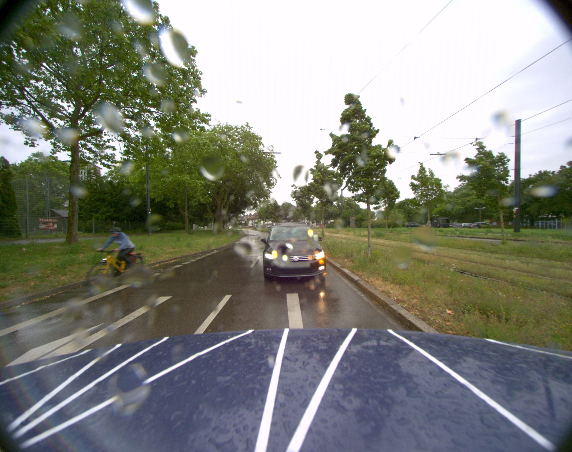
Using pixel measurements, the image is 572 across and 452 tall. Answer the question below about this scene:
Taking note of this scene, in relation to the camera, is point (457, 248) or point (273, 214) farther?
point (273, 214)

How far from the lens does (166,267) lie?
9.41 meters

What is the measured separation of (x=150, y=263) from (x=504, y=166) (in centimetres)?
1915

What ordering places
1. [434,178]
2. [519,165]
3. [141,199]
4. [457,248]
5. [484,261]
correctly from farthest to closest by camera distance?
[141,199]
[519,165]
[434,178]
[457,248]
[484,261]

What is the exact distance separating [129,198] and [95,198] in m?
3.37

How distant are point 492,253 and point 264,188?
28.7 m

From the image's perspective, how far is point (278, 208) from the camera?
4068 cm

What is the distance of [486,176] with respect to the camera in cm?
1158

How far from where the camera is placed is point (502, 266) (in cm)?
709

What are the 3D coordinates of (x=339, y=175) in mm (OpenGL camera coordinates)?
(2105, 2090, -8014)

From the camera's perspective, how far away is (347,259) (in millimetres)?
8002

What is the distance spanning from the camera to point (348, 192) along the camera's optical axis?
717 cm

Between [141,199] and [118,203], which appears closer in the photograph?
[118,203]

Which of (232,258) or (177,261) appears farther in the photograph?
(232,258)

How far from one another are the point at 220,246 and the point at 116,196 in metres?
16.0

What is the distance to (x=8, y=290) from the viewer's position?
491 centimetres

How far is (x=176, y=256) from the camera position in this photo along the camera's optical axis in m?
10.7

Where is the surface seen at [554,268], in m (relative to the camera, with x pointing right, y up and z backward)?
(9.03, -1.37, -6.79)

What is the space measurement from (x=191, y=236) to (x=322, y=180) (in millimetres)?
14824

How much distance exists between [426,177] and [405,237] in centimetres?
532

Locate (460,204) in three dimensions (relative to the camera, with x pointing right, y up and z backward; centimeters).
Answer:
(4524, 612, -5254)

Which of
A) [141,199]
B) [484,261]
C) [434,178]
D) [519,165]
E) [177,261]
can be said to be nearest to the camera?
[484,261]

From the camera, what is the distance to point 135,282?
6415 mm
